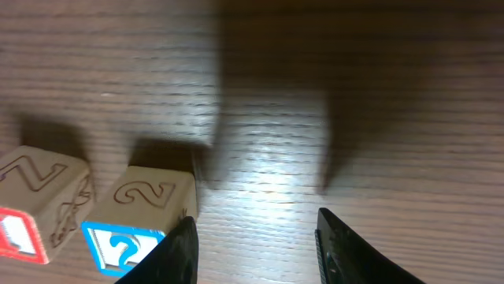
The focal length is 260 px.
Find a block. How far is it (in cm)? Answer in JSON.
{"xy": [46, 184], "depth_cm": 9.2}
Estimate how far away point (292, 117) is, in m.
0.09
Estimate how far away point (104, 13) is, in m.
0.08
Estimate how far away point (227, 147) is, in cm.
9.6
